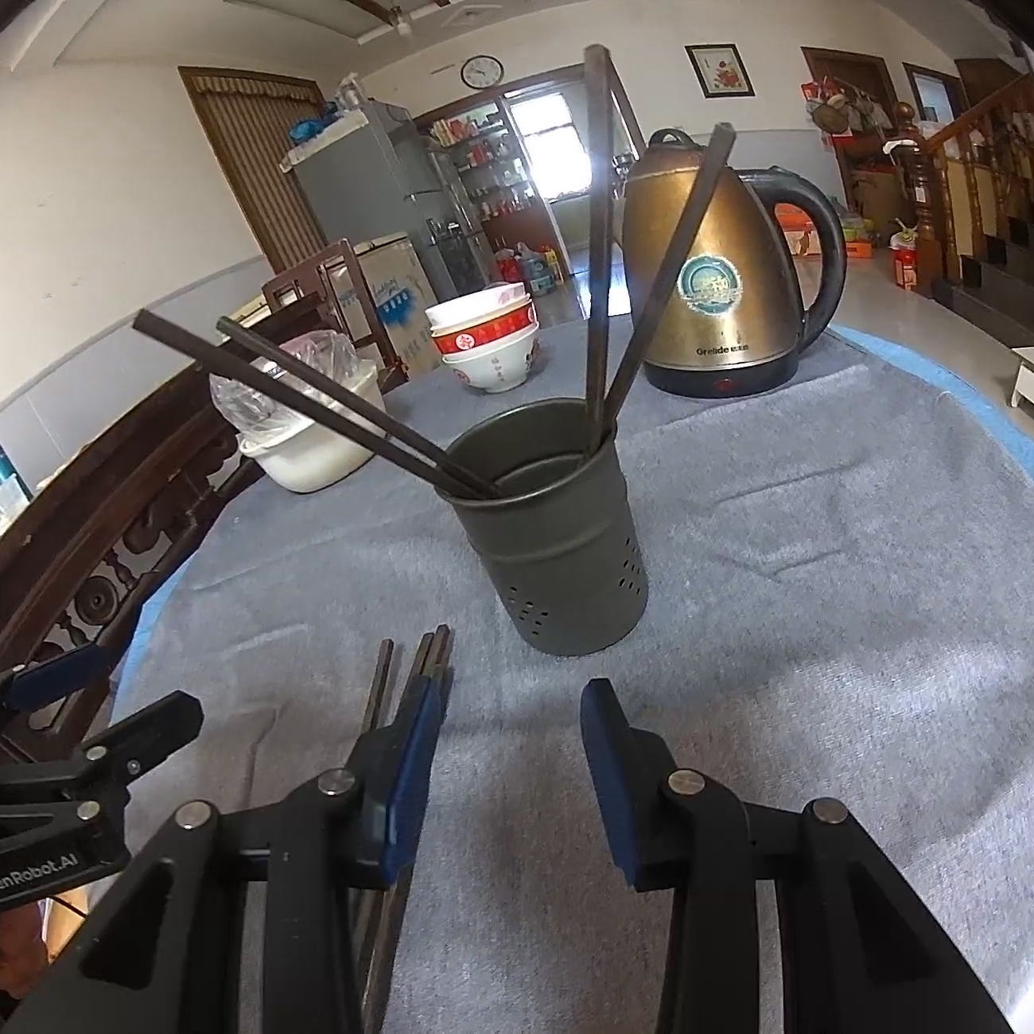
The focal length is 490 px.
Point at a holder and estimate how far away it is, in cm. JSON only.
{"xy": [561, 548], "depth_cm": 19.3}
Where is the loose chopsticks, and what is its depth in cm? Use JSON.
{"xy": [420, 655], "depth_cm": 25.7}
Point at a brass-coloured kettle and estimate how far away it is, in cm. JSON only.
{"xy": [720, 278], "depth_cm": 30.7}
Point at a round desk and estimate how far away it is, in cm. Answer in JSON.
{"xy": [853, 604], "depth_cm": 19.5}
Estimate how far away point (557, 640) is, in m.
0.233
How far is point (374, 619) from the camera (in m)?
0.318
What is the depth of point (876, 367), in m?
0.319
